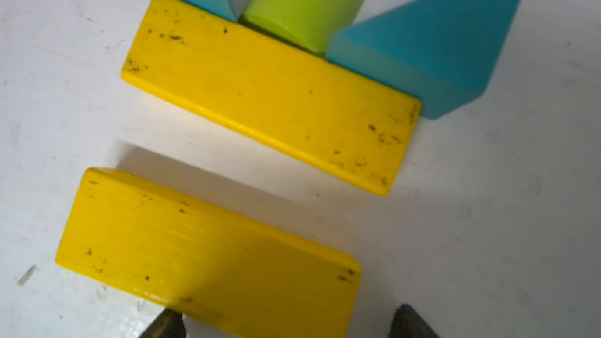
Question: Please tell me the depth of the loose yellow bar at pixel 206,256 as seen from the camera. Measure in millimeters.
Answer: 89 mm.

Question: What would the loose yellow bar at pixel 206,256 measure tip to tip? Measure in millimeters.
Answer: 89 mm.

